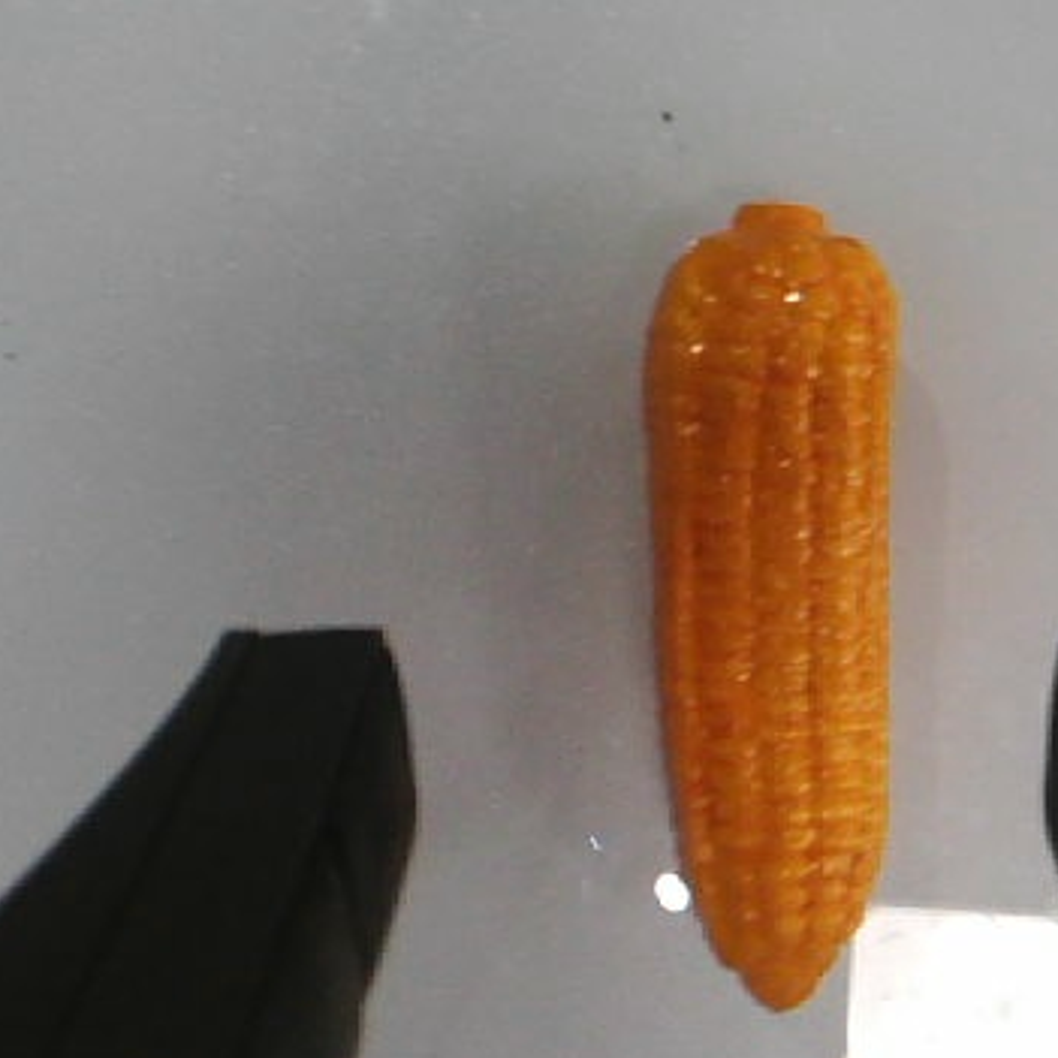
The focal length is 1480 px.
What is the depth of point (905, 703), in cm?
28.8
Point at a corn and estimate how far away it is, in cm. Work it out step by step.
Pixel: (773, 336)
Endpoints: (770, 206), (770, 1005)
Size in the image = 1005 − 206 = 799 px
Physical size ≈ 13.8 cm
Distance = focal length × physical size / size in the image = 1480 × 13.8 / 799 = 25.6 cm
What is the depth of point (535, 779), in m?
0.288
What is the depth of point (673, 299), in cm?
26.3
